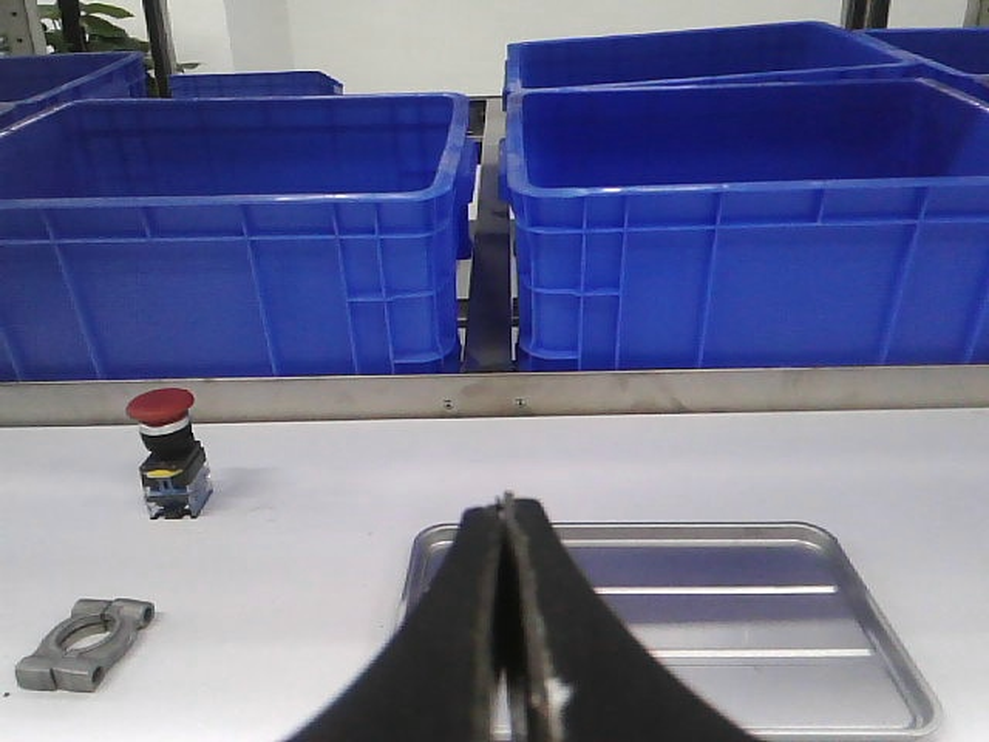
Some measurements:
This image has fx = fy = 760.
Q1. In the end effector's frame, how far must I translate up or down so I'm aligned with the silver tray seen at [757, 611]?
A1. Go 18.4 cm down.

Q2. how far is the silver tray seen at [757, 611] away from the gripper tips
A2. The silver tray is 31.2 cm away.

